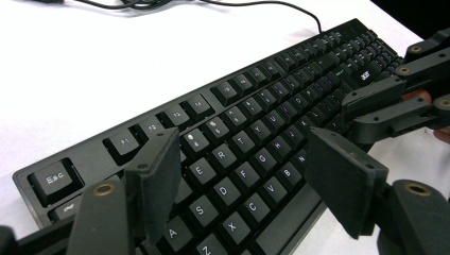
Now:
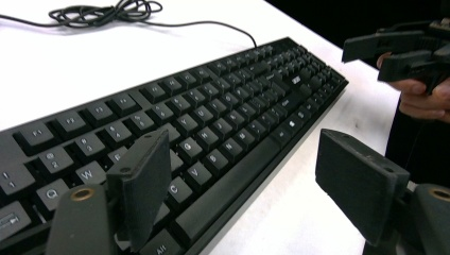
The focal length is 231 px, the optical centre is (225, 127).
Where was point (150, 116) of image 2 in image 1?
[224, 122]
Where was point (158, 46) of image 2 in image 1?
[219, 29]
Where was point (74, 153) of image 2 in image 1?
hidden
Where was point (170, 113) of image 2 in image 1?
[243, 118]
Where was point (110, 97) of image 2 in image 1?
[184, 97]
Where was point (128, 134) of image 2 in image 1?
[206, 143]
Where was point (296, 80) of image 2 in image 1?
[365, 75]
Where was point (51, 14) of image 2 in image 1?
out of view
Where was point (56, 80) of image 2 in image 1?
[126, 71]
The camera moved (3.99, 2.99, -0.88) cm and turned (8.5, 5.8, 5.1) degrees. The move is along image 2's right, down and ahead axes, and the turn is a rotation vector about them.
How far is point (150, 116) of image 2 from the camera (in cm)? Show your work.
Match in image 1: (224, 122)
Lens distortion: small
With the camera's turn undone = (224, 122) rotated by (-8.5, -5.8, -5.1) degrees = (202, 158)
Shift in x = 202 - 150 = 52 px
Pixels from centre = 202 - 225 = -23 px
Depth = (focal length × move right - pixels from centre × move ahead) / shift = (231 × 3.99 - (-23) × (-0.88)) / 52 = (921.69 - 20.24) / 52 = 901.45 / 52 = 17.3 cm
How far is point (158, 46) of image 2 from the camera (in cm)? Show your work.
Match in image 1: (219, 29)
Lens distortion: small
With the camera's turn undone = (219, 29) rotated by (-8.5, -5.8, -5.1) degrees = (189, 68)
Shift in x = 189 - 158 = 31 px
Pixels from centre = 189 - 225 = -36 px
Depth = (focal length × move right - pixels from centre × move ahead) / shift = (231 × 3.99 - (-36) × (-0.88)) / 31 = (921.69 - 31.68) / 31 = 890.01 / 31 = 28.7 cm
